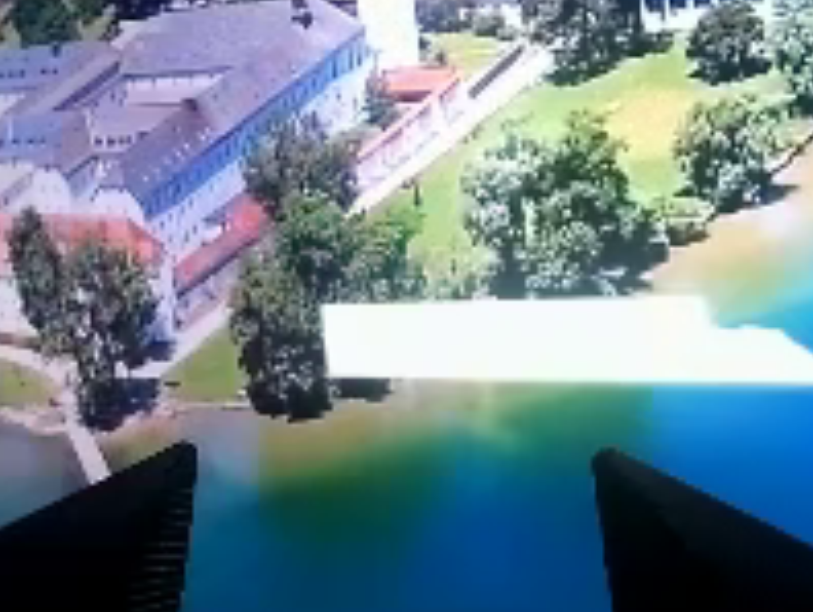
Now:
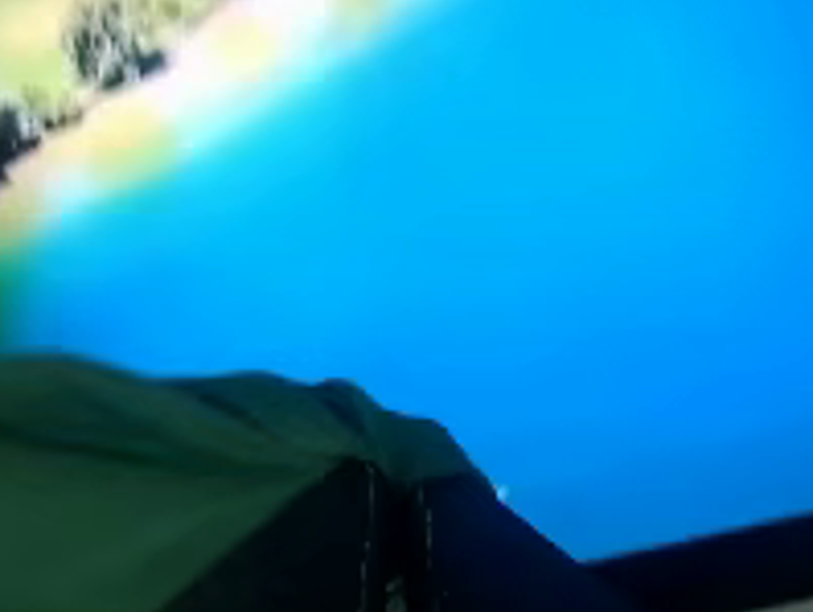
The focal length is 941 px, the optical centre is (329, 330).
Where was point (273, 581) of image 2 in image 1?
on the gripper
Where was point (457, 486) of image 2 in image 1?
on the gripper
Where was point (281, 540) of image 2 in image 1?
on the gripper
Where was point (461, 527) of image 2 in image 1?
on the gripper
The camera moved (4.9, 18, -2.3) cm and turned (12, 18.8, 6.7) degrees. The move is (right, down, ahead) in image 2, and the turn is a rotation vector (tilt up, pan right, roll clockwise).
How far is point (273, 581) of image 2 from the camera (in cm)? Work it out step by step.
In image 1: it moves with the camera, so can't triangulate
Depth by eye ≈ 11.1 cm
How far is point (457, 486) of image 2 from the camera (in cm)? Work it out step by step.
In image 1: it moves with the camera, so can't triangulate
Depth by eye ≈ 14.6 cm
